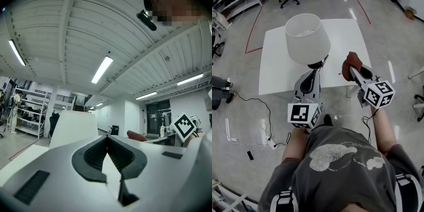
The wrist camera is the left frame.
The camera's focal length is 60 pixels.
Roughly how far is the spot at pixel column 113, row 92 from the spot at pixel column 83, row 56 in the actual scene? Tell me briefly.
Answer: I'd say 2.53 m.
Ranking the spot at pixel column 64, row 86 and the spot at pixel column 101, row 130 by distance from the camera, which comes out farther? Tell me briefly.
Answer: Farther: the spot at pixel column 101, row 130
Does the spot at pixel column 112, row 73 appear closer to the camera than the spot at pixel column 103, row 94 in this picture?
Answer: yep
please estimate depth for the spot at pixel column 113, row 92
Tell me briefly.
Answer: That's 3.66 m.
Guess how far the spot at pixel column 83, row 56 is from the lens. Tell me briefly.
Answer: 1.53 m from the camera.
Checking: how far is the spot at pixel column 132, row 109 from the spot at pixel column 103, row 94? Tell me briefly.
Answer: 2.01 m or so.
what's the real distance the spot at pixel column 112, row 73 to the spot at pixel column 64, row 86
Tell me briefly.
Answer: About 2.56 m, straight-line.
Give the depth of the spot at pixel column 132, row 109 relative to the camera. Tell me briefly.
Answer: Depth: 3.56 m.
